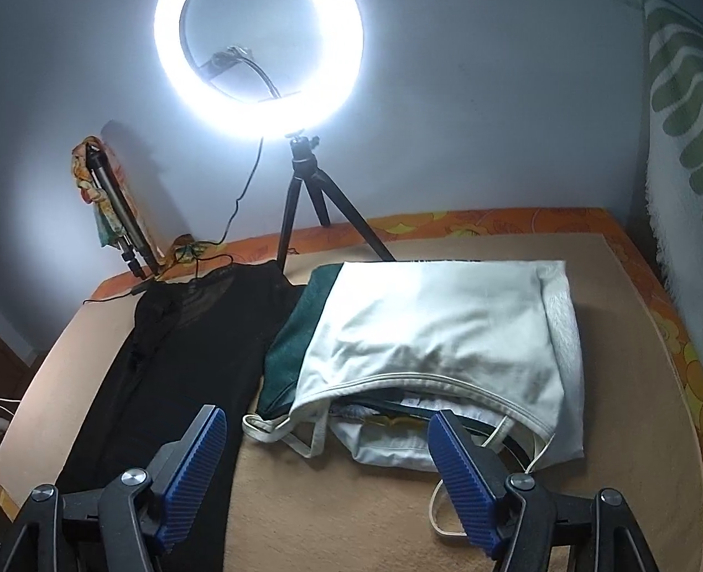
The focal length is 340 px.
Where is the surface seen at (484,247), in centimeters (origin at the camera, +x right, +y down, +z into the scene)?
(18.3, -5.5, 44.3)

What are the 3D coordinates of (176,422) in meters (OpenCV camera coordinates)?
(-0.192, 0.148, 0.320)

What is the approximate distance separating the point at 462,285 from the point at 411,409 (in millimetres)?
124

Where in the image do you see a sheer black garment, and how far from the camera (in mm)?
(187, 356), 395 mm

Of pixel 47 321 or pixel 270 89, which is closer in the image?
pixel 270 89

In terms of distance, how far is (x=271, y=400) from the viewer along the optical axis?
0.276 m

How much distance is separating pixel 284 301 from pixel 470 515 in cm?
38.0

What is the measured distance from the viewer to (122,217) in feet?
1.805

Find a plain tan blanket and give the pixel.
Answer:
(375, 544)

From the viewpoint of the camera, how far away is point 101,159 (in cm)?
48.1

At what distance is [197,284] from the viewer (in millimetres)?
516

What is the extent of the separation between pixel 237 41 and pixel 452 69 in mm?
283

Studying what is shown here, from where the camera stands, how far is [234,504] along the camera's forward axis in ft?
0.807

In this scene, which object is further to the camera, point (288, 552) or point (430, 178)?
point (430, 178)

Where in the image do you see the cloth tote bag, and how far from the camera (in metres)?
(447, 334), 0.271 metres

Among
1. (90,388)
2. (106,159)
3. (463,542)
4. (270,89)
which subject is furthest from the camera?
(106,159)

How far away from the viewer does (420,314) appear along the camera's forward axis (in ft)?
0.961

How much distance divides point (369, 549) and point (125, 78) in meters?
0.709

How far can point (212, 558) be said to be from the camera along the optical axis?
203 millimetres

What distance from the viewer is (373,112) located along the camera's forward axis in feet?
1.474
